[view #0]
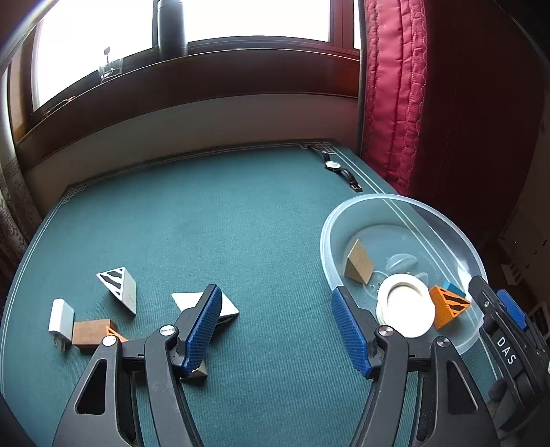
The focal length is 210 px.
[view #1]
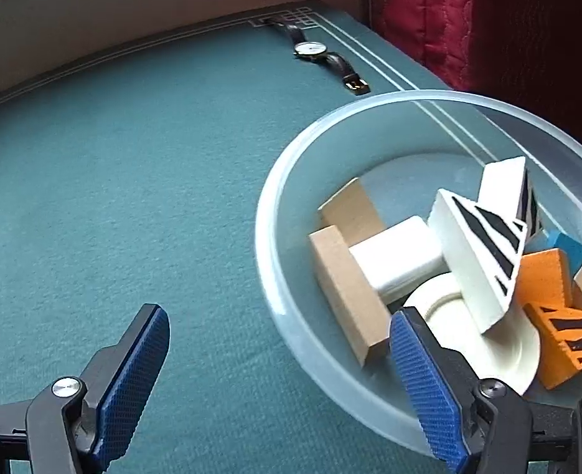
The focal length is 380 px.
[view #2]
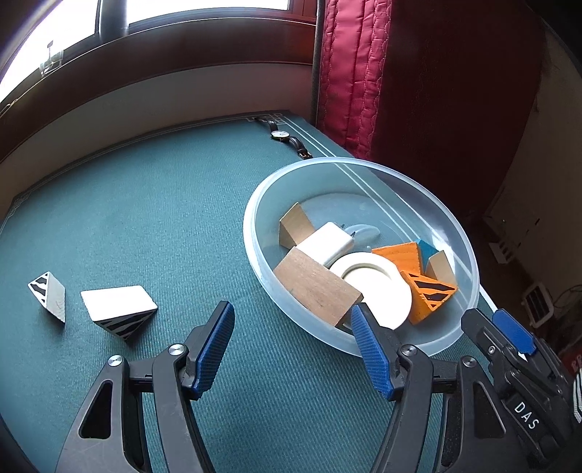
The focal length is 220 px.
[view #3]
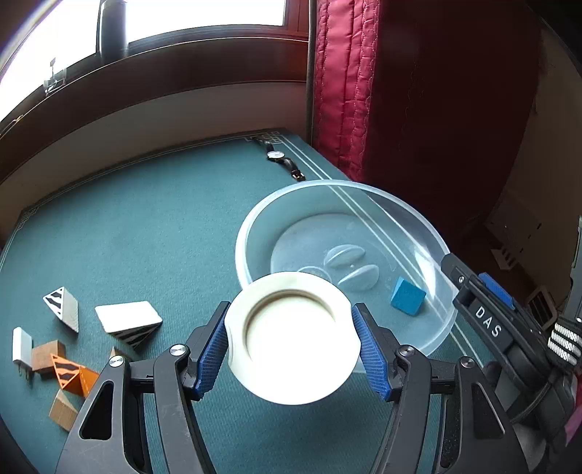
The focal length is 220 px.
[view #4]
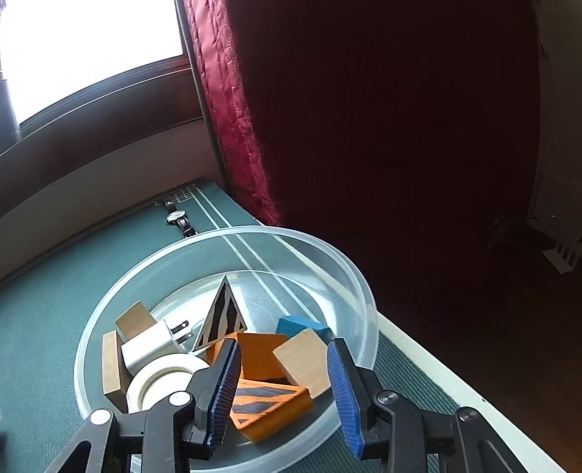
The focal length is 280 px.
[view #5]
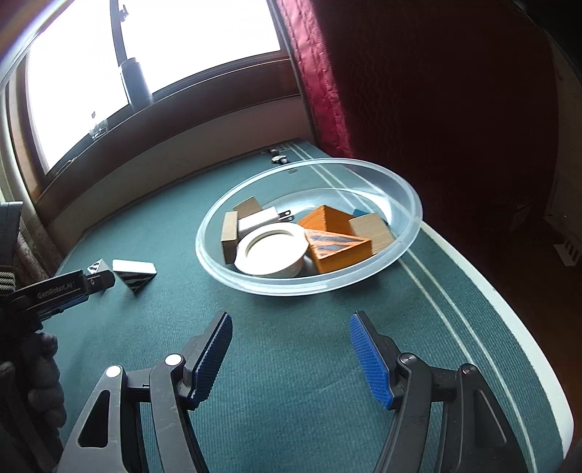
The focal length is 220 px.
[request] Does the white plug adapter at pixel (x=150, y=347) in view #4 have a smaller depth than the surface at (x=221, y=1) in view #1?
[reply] Yep
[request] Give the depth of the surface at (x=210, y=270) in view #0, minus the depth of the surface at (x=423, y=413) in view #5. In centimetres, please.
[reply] 17.5 centimetres
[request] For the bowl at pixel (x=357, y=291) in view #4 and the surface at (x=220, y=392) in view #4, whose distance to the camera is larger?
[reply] The bowl at pixel (x=357, y=291) in view #4
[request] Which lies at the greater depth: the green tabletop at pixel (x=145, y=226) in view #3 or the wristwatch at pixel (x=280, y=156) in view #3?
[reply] The wristwatch
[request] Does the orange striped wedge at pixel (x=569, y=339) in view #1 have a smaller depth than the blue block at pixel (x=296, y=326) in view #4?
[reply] Yep
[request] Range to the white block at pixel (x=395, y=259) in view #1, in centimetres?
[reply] 17.2 centimetres
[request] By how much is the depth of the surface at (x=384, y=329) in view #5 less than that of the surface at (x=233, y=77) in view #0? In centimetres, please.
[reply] 22.6 centimetres
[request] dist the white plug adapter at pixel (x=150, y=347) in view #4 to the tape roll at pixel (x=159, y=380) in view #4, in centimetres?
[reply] 2.9 centimetres
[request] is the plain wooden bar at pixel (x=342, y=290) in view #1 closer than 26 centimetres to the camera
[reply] Yep
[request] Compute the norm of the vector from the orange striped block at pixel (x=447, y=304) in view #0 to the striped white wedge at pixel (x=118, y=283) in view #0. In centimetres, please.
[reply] 32.5 centimetres
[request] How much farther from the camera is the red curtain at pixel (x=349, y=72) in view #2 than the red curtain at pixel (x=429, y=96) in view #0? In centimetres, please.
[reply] 6.6 centimetres
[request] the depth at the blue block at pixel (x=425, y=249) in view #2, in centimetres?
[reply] 19.3 centimetres
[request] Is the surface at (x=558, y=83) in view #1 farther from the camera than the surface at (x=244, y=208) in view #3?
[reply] Yep
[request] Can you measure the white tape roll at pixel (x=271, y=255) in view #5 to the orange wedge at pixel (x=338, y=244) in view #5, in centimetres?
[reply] 5.7 centimetres
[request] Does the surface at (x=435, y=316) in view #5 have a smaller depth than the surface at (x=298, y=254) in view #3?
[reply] Yep
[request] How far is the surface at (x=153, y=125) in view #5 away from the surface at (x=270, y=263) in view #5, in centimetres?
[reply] 56.1 centimetres
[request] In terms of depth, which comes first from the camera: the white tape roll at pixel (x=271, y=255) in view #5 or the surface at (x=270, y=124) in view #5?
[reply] The white tape roll at pixel (x=271, y=255) in view #5
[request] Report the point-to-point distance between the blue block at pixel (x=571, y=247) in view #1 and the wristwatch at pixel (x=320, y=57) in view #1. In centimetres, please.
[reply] 27.4 centimetres
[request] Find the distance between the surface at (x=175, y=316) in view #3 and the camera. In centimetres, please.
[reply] 17.7 centimetres
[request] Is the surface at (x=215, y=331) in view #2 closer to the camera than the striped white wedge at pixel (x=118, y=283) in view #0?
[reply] Yep
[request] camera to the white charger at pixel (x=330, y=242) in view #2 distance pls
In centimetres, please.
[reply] 17.7 centimetres
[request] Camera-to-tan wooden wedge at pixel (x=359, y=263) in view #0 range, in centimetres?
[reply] 20.7 centimetres
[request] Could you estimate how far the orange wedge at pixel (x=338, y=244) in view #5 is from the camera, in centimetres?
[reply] 16.6 centimetres
